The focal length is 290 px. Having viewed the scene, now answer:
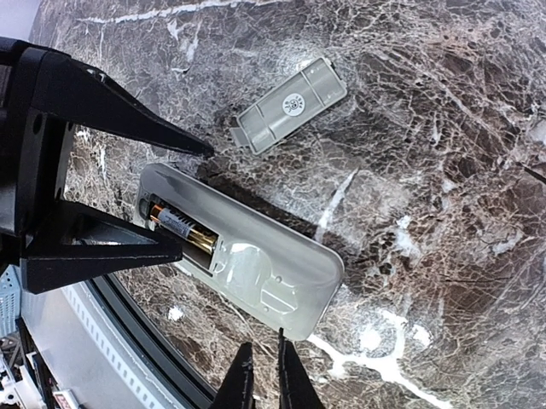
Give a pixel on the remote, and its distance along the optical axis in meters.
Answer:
(286, 256), 0.122 meters

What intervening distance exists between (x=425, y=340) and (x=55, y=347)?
0.56 m

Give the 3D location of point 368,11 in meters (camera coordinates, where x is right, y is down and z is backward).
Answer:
(0.048, -0.091, -0.110)

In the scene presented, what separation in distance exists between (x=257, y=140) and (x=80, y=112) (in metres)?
0.09

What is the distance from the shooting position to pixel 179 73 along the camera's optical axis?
16.9 centimetres

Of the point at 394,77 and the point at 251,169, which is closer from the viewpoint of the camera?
the point at 394,77

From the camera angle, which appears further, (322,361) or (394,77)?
(322,361)

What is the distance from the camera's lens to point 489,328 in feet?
0.32

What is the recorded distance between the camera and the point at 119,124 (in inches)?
3.69

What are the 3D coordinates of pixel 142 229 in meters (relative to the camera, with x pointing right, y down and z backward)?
(-0.065, 0.013, -0.145)

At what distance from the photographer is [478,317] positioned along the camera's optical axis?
0.331 feet

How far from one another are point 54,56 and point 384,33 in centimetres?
13.2

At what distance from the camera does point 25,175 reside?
0.273ft

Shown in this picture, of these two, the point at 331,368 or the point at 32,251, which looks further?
the point at 331,368

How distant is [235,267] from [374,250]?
0.06 meters

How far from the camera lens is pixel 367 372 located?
0.425 ft

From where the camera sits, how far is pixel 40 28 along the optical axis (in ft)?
1.04

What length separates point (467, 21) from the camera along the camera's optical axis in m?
0.09
